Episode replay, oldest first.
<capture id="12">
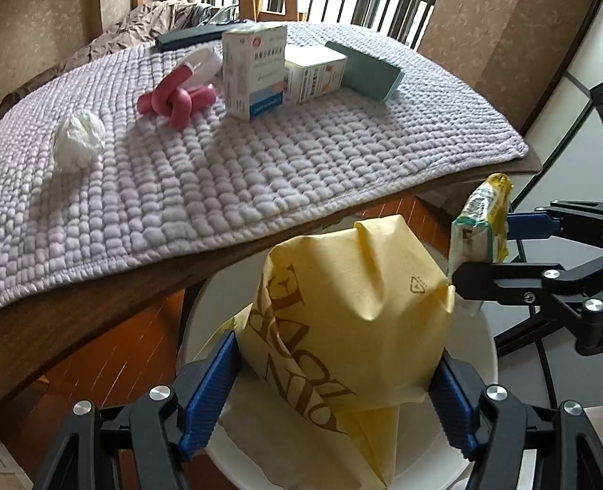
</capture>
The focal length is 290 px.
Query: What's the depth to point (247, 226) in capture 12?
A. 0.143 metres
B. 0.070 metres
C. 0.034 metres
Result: A
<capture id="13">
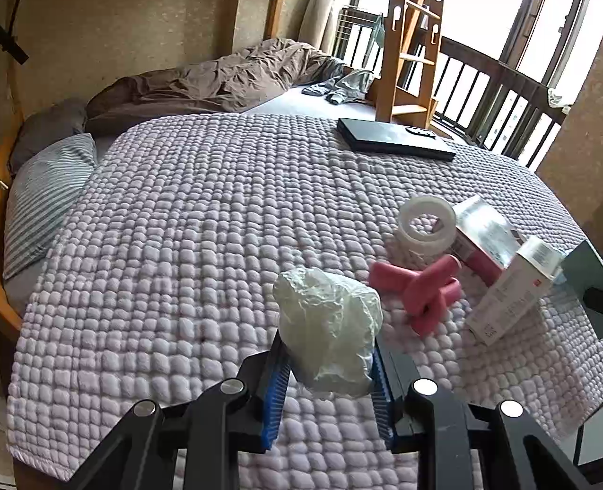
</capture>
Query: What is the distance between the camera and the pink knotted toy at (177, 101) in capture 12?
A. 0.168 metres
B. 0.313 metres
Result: A
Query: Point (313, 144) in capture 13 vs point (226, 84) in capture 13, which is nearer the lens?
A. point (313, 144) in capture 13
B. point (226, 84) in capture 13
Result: A
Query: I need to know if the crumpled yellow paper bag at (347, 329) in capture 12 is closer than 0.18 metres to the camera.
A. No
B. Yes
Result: B
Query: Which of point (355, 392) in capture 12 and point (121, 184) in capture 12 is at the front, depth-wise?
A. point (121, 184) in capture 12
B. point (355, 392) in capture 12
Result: B
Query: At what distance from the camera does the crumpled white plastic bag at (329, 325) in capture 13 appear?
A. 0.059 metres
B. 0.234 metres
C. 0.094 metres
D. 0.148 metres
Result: C
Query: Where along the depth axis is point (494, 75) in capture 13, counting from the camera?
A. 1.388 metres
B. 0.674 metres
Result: A
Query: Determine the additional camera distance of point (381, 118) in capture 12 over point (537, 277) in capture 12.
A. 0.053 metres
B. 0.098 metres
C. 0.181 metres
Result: B
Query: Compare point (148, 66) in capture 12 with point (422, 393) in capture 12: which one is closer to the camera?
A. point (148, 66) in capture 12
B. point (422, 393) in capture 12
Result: B
